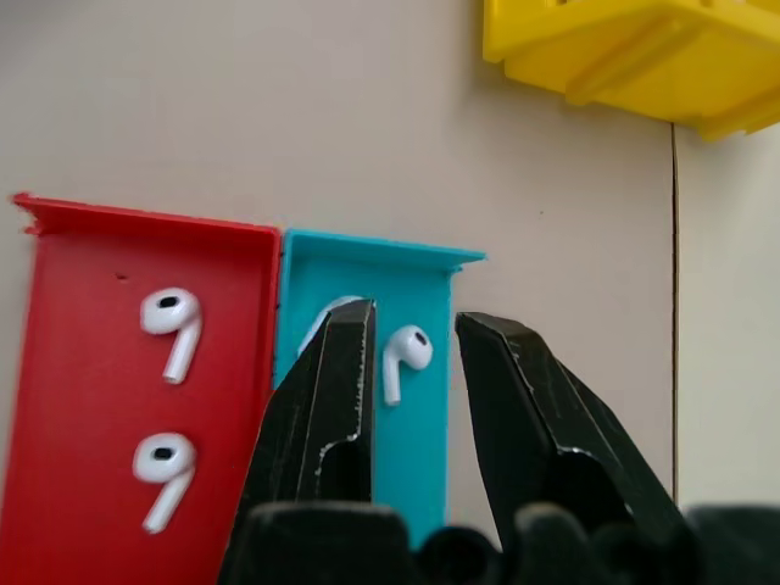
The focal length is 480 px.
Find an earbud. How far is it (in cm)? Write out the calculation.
Pixel: (168, 310)
Endpoints: (168, 289), (176, 383)
Apparent span = sqrt((176 - 168)**2 + (383 - 289)**2) = 94 px
True span ~ 2.9 cm
Distance from the camera = focal length * true span / apparent span = 480 * 2.9 / 94 = 14.8 cm
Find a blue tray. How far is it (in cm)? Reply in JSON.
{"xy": [326, 267], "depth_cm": 16.8}
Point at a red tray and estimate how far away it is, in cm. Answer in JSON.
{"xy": [93, 395], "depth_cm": 14.4}
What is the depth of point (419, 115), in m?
0.194
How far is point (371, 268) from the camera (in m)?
0.174
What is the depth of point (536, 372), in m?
0.072
